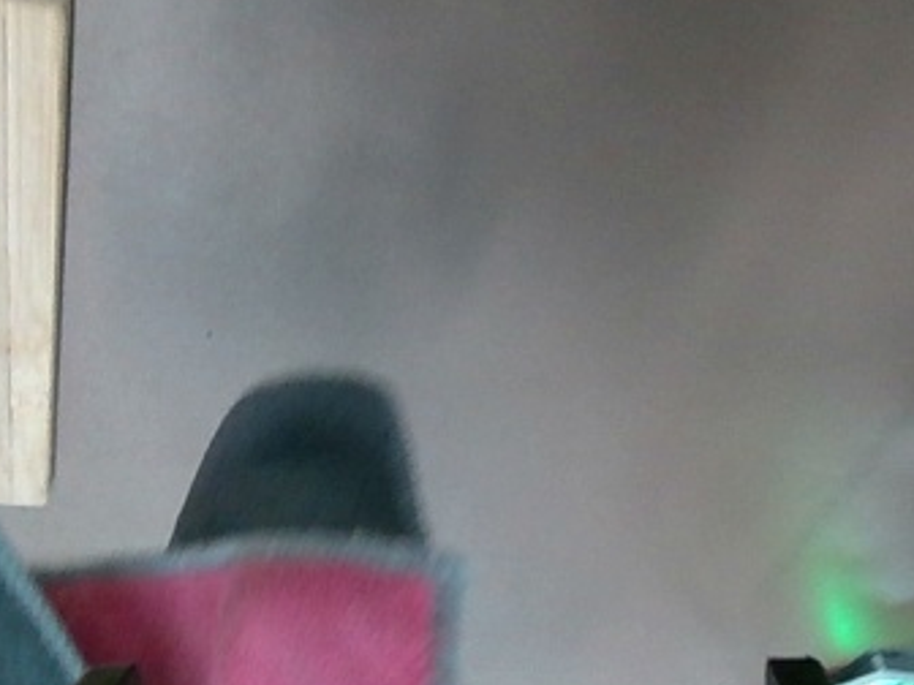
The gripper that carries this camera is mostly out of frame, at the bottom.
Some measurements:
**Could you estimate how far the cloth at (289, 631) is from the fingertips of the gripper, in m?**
Distance is 0.047 metres.

